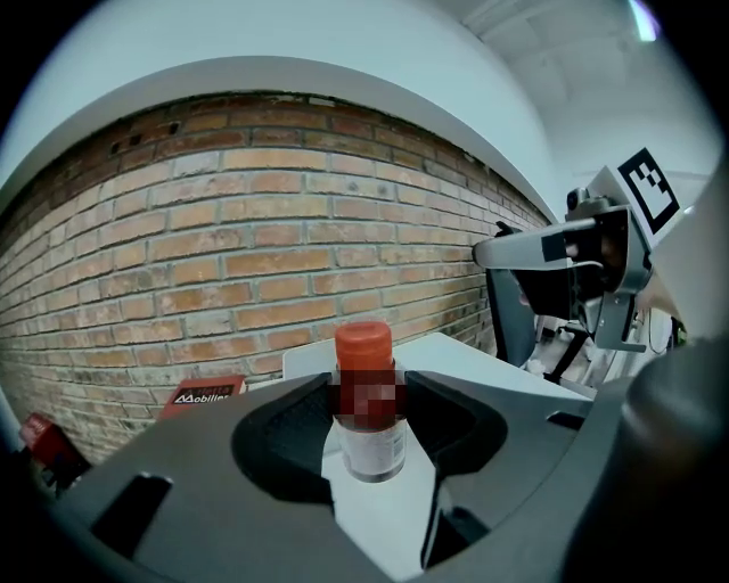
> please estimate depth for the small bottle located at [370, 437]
0.077 m.
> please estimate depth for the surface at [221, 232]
0.272 m.
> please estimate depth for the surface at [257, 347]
0.338 m.
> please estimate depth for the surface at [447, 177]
0.499 m.
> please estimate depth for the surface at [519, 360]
0.461 m.
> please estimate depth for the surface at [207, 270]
0.271 m.
